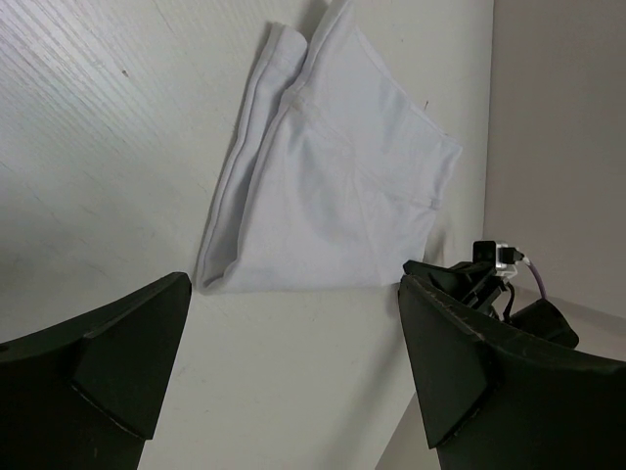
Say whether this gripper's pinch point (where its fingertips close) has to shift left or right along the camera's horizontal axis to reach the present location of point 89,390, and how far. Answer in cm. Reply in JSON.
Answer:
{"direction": "left", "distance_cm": 4.3}

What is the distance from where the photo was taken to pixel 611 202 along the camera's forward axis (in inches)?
21.71

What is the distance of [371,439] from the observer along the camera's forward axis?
644 millimetres

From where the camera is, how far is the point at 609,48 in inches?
16.01

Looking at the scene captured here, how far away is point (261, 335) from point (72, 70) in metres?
0.21

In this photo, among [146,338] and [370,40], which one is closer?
[146,338]

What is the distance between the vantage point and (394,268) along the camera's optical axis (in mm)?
458

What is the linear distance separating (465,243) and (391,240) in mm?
333

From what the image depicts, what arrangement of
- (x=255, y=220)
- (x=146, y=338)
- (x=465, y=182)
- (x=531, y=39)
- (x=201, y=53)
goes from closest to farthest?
1. (x=146, y=338)
2. (x=201, y=53)
3. (x=255, y=220)
4. (x=531, y=39)
5. (x=465, y=182)

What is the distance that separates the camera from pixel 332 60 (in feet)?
0.82

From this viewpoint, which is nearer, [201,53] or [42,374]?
[42,374]

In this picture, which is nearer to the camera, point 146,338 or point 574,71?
point 146,338

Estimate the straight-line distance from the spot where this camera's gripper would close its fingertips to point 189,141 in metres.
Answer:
0.09

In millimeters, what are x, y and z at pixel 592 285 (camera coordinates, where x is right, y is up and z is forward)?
(540, -88, 715)

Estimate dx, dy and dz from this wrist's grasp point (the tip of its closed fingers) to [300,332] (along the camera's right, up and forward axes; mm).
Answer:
(1, -66, 190)

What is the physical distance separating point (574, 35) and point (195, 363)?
504 mm

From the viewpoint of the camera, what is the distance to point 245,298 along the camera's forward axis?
26.5 cm

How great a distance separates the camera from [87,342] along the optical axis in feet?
0.27

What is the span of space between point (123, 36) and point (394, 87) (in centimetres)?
22.9

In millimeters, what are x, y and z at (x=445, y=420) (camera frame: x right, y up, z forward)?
(37, -48, 100)

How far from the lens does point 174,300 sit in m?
0.14

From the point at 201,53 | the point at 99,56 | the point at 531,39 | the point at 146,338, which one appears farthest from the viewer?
the point at 531,39

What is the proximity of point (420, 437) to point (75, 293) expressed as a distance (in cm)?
81.4

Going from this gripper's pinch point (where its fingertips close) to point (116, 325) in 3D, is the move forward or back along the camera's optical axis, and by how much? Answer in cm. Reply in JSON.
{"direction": "back", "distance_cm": 5.4}

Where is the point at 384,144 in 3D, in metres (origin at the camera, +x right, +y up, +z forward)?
(0.070, 0.083, 0.339)

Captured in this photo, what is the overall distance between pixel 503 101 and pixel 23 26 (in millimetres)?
559

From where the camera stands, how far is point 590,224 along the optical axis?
60.6cm
